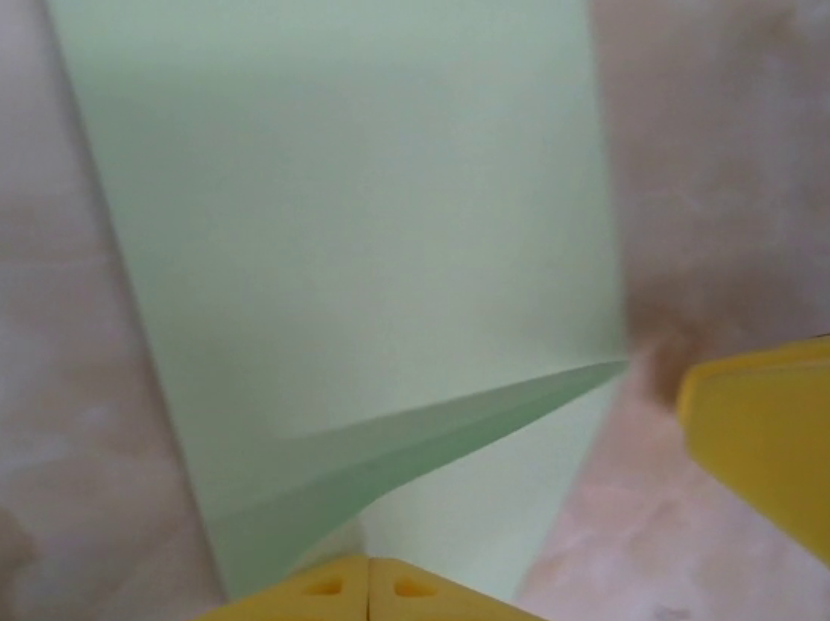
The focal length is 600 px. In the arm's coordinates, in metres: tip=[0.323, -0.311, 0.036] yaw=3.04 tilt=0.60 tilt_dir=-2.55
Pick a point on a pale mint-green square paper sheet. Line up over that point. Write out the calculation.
Pale mint-green square paper sheet: pixel (356, 193)
Spot straight below the gripper: (322, 547)
Error right in the image ≈ 0.006 m
Error up in the image ≈ 0.064 m
Image right, in the arm's axes = (cos(yaw), sin(yaw)) = (cos(3.04), sin(3.04)) = (-0.995, 0.101)
Image up, in the arm's axes = (-sin(yaw), cos(yaw)) = (-0.101, -0.995)
Move = error right × image right + error up × image up = 0.006 × (-0.995, 0.101) + 0.064 × (-0.101, -0.995) = (-0.012, -0.063) m
Target = tip + move = (0.323, -0.311) + (-0.012, -0.063) = (0.311, -0.374) m
Length of the move = √((-0.012)² + (-0.063)²) = 0.064 m
Lined up before the move (within 0.02 m)? 0.064 ≥ 0.02, so no
